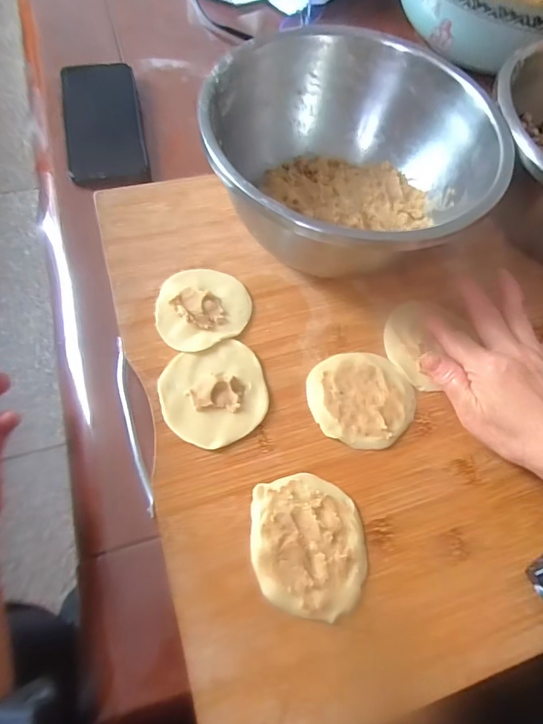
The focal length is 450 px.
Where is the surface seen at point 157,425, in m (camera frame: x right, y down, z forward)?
(-0.082, 0.046, 0.322)

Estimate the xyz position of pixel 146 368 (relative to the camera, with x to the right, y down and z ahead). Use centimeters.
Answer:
(-9.5, 0.5, 33.8)

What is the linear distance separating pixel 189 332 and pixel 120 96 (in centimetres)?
30.3

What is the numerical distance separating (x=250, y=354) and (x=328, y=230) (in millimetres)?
114

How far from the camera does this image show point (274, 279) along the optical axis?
1.261 ft

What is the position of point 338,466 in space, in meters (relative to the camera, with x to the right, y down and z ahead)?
(0.048, 0.075, 0.321)

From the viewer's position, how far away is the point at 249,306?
372mm

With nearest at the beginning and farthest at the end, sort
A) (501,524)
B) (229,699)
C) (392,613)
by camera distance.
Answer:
1. (229,699)
2. (392,613)
3. (501,524)

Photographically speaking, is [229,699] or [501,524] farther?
[501,524]

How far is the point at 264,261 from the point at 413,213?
0.492 ft

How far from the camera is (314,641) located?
271mm

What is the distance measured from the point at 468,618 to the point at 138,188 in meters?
0.43

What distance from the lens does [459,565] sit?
0.30 metres

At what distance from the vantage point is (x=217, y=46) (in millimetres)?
547

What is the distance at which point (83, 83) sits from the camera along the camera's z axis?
478 millimetres

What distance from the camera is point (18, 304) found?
2.877 ft

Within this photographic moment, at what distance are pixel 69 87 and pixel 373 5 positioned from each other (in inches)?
17.47

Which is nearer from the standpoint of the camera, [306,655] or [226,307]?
[306,655]

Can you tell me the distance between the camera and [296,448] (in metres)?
0.32

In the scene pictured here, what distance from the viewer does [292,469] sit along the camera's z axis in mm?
317

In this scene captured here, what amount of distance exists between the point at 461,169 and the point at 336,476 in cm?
28.4

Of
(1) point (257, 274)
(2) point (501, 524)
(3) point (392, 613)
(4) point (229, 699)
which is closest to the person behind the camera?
(4) point (229, 699)

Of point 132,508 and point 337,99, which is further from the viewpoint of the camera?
point 337,99
